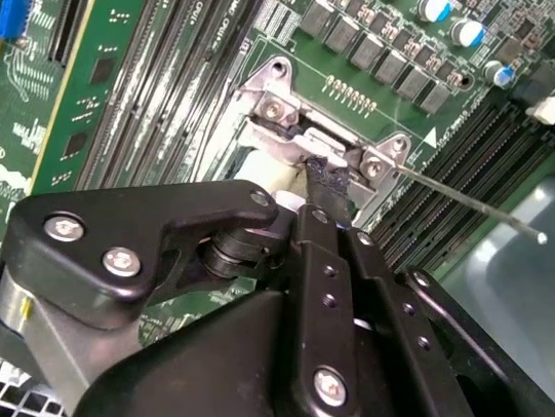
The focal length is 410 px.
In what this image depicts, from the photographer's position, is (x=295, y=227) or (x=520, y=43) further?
(x=520, y=43)

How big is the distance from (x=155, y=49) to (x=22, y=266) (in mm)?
100

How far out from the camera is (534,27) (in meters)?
0.14

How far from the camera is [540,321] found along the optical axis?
0.15 meters

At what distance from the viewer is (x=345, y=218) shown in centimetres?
13.6

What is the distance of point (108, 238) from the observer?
7.3 centimetres

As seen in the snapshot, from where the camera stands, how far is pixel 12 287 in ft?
0.23

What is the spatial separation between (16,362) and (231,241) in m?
0.05

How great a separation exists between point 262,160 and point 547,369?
12.5 centimetres

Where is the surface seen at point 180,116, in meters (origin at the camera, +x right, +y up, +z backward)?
(-0.037, 0.035, -0.156)

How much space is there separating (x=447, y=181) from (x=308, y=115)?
0.07 m

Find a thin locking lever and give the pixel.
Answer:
(472, 205)

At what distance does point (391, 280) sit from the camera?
0.341 feet

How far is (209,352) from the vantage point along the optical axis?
0.217 feet

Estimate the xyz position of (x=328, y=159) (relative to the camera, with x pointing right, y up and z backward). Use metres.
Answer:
(0.020, 0.019, -0.156)

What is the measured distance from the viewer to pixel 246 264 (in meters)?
0.11

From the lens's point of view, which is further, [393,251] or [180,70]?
[393,251]

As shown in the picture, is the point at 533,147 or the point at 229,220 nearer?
the point at 229,220
